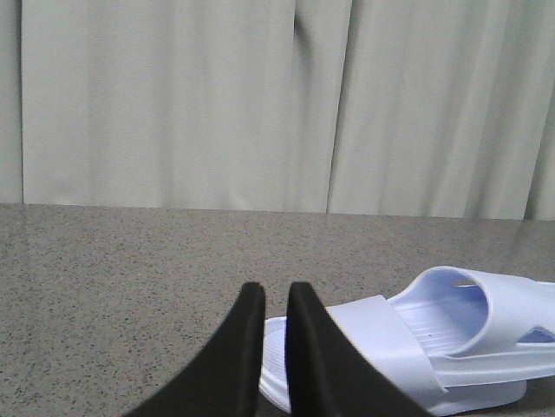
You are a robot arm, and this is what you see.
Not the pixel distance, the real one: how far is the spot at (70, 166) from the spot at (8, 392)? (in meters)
approx. 0.336 meters
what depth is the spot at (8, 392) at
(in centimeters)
approx. 29.1 centimeters
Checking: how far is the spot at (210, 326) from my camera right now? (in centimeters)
approx. 38.5 centimeters
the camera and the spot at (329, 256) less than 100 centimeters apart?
yep
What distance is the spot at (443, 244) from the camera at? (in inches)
approx. 25.0 inches
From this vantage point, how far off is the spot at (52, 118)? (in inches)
approx. 21.3 inches
